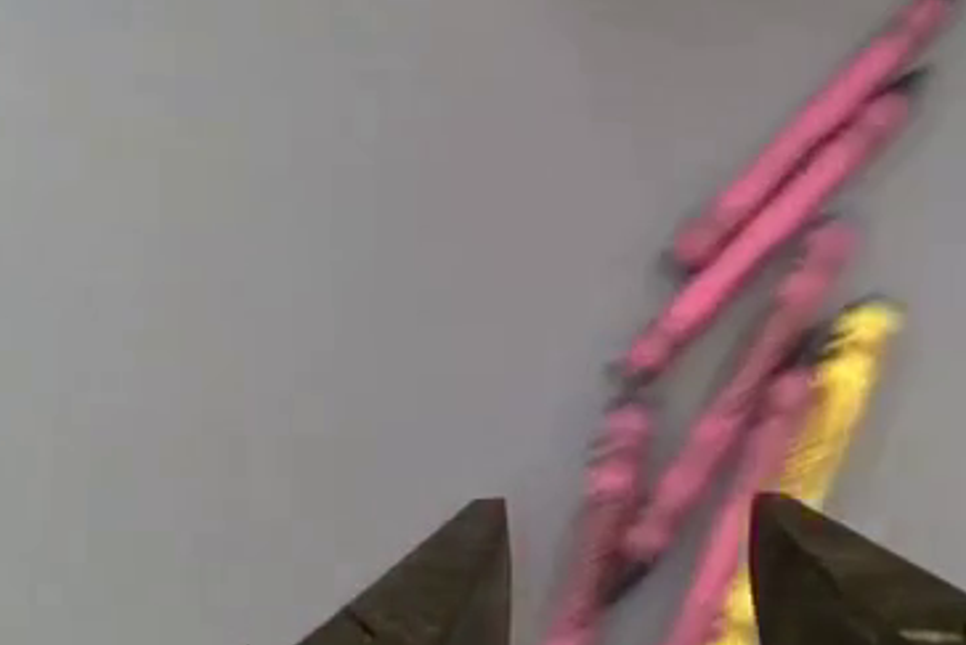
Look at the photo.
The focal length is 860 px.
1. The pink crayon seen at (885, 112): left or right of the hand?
Right.
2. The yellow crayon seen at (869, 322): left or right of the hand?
Right.
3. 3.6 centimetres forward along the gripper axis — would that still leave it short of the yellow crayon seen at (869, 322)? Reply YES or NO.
YES.
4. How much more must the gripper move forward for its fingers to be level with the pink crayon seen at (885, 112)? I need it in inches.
3.7 inches.
